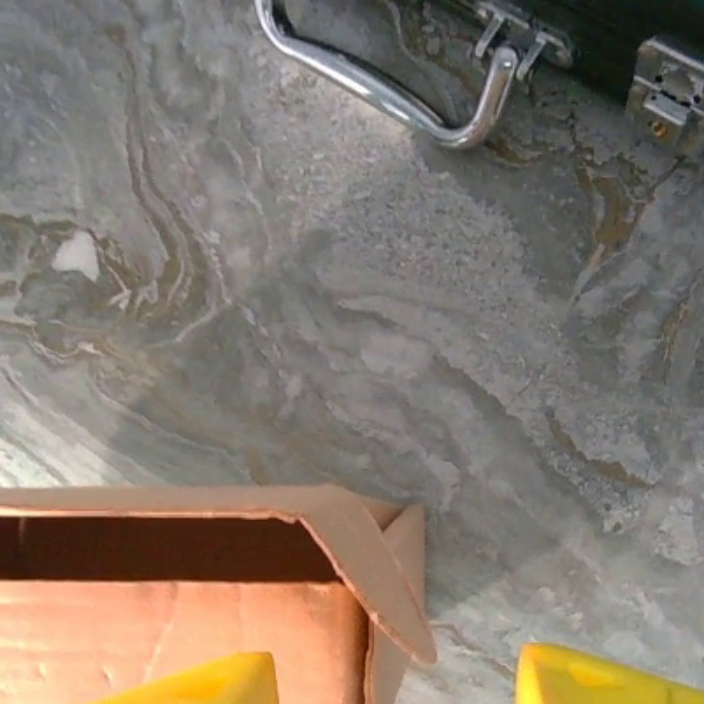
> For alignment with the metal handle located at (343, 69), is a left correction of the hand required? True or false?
True
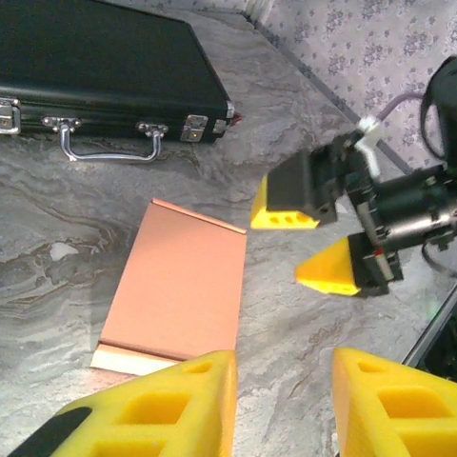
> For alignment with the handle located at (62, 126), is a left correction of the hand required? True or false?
True
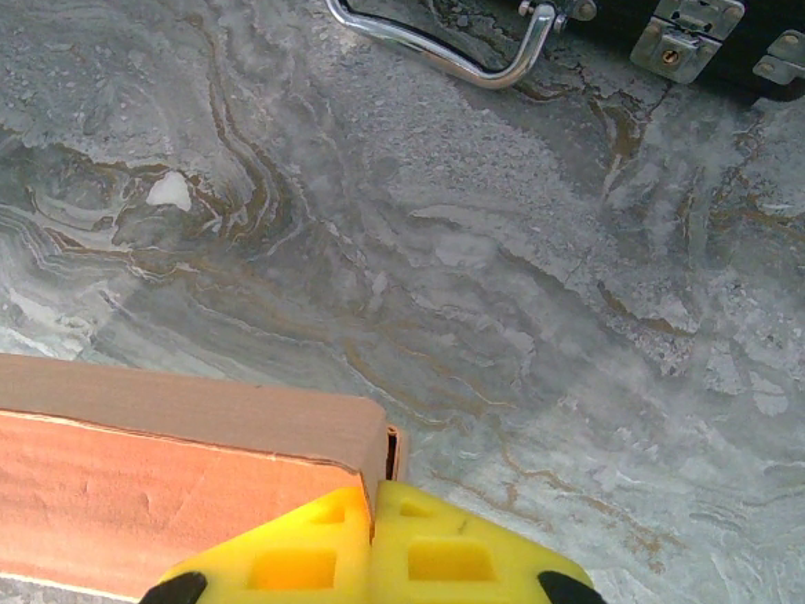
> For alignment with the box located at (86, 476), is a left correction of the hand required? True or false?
True
